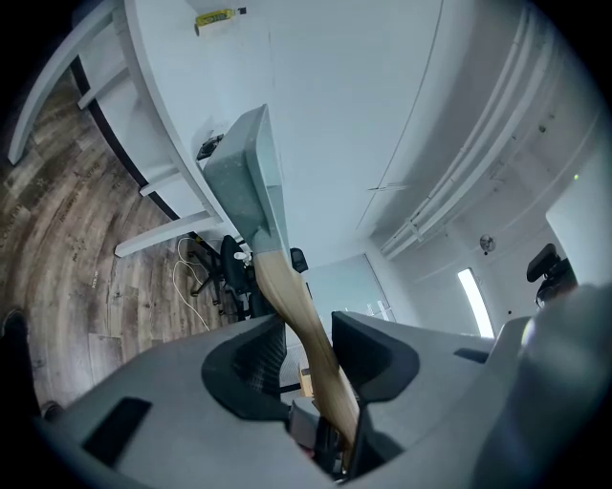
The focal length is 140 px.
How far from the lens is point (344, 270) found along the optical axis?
2718 mm

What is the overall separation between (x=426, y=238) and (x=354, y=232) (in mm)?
1499

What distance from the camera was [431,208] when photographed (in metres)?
1.67

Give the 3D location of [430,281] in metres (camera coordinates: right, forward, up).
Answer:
(2.421, 2.264, -0.717)

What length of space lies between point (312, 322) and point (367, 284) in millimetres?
2864

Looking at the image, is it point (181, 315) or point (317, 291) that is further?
point (317, 291)

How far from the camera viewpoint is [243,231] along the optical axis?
0.10m

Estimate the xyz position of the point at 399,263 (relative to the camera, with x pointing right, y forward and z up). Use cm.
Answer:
(194.6, 272.3, -38.9)

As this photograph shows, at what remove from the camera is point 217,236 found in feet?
5.27

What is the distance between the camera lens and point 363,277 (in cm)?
266.7

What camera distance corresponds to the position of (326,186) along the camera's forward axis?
1.39 m

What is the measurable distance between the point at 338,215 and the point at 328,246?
0.82 meters

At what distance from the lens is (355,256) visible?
286.6 cm

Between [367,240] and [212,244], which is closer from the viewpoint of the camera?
[212,244]

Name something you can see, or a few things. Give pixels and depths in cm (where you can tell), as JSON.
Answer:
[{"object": "handle", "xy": [296, 314], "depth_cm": 9.6}, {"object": "pan", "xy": [248, 168]}]

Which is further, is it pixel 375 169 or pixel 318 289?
pixel 318 289

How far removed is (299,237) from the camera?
203.4 cm

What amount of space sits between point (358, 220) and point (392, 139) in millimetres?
1214
